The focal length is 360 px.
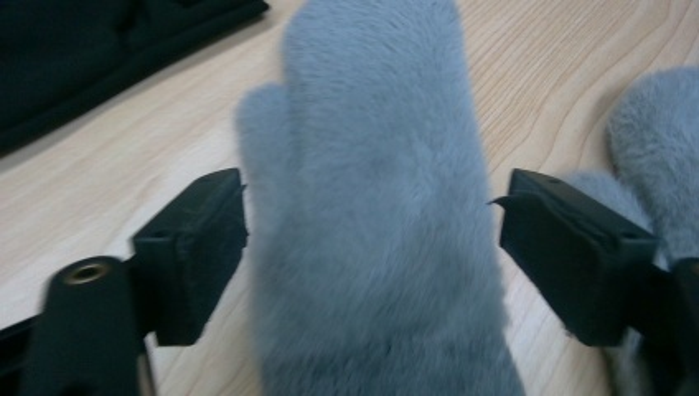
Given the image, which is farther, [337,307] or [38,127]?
[38,127]

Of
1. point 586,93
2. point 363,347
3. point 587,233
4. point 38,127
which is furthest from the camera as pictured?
point 586,93

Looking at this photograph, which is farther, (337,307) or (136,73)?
(136,73)

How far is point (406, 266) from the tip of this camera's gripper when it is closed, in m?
0.033

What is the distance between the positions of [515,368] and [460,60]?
142 millimetres

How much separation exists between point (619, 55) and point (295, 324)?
0.221 m

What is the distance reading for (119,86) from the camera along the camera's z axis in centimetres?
15.8

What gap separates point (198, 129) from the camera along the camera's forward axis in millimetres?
159

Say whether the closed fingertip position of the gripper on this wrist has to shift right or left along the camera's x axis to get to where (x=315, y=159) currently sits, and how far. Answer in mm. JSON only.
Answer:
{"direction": "left", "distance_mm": 24}

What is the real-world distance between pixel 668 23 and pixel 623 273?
230 millimetres

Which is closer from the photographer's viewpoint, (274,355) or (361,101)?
(274,355)

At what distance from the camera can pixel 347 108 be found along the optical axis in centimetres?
16.0

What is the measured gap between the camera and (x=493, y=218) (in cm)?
14.9

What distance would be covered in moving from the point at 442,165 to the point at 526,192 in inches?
2.53

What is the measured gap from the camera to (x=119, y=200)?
5.71 inches

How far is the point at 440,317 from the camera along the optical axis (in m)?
0.127

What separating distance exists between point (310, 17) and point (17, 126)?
13.6cm

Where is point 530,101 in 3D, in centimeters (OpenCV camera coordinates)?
(9.1, -4.9, 18.0)

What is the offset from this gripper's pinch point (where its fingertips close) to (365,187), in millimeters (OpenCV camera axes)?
(-4, -6, 33)

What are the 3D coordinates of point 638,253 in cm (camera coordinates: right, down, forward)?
(5.3, 1.0, 6.5)

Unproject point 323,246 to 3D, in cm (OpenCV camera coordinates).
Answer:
(-1.0, 1.8, 13.3)

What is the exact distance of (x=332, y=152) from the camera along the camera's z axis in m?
0.150

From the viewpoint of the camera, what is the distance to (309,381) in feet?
0.369

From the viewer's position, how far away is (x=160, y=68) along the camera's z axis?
0.167 meters

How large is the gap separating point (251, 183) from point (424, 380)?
97 mm

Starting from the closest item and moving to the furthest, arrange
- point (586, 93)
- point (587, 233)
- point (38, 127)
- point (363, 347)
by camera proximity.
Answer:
point (587, 233)
point (363, 347)
point (38, 127)
point (586, 93)

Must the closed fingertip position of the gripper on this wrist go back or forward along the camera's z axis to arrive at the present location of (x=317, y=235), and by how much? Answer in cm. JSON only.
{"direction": "forward", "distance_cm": 2.3}
